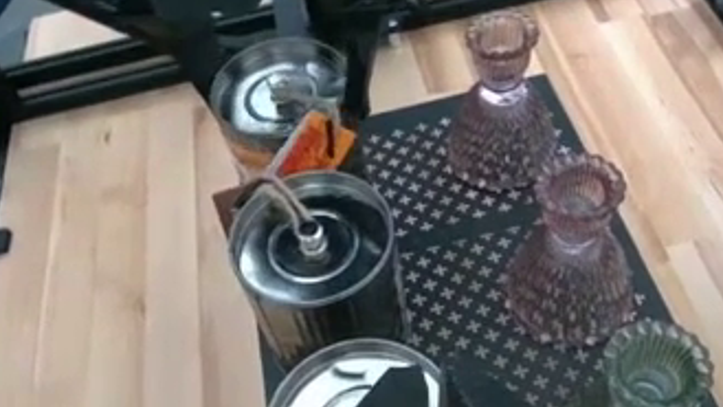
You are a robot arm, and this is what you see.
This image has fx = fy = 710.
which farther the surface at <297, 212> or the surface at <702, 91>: surface at <702, 91>
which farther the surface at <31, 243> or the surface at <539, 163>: surface at <31, 243>
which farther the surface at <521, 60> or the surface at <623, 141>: surface at <623, 141>
